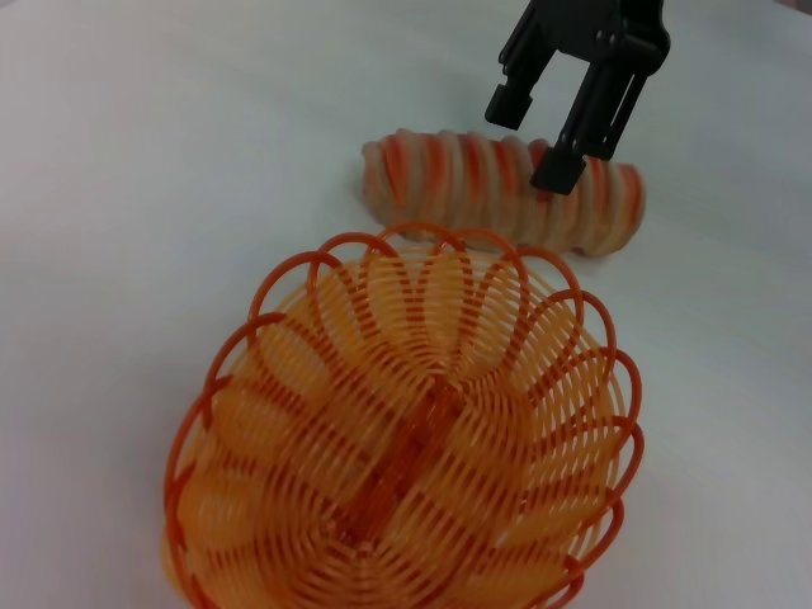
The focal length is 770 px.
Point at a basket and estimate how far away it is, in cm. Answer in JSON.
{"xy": [404, 437], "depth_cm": 27.0}
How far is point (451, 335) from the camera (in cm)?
30.5
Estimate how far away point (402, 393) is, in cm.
28.1
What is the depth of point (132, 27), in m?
0.436
